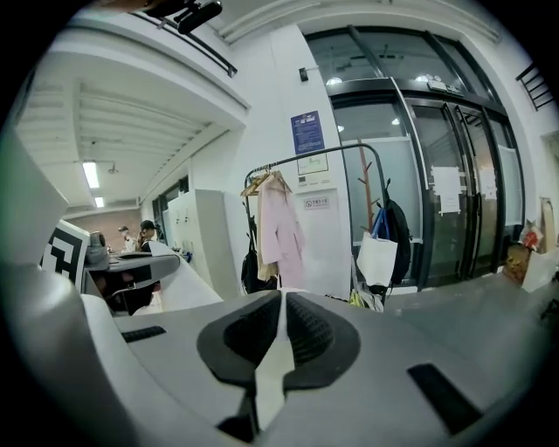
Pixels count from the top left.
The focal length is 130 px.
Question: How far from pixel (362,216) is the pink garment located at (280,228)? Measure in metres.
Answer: 1.12

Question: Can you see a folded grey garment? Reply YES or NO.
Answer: NO

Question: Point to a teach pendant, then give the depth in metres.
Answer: no teach pendant visible

